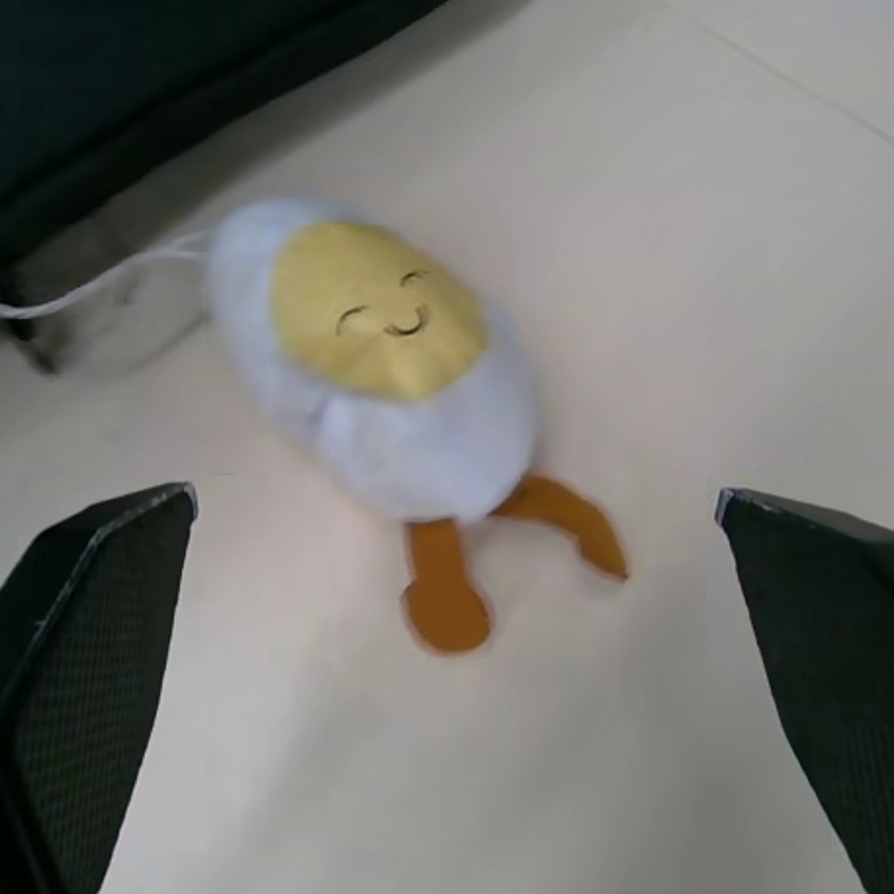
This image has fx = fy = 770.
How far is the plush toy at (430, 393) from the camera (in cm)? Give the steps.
Real size ≈ 5.2 cm
Edge pixels: (326, 464), (512, 338)
Apparent size = √((512 − 326)² + (464 − 338)²) = 225 px
Depth = focal length × real size / apparent size = 770 × 5.2 / 225 = 17.8 cm
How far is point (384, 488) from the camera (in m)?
0.172
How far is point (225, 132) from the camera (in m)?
0.213
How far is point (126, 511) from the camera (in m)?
0.084
